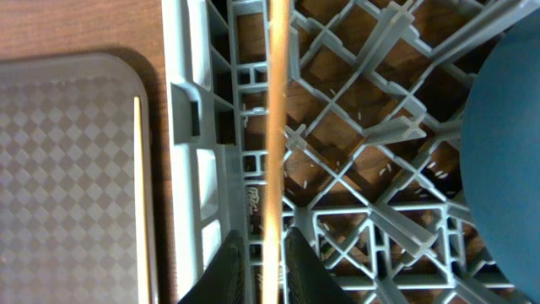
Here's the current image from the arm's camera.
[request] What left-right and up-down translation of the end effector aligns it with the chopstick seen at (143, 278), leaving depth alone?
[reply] 10.5 cm to the left, 12.3 cm down
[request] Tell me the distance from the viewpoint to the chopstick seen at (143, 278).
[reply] 23.0 cm
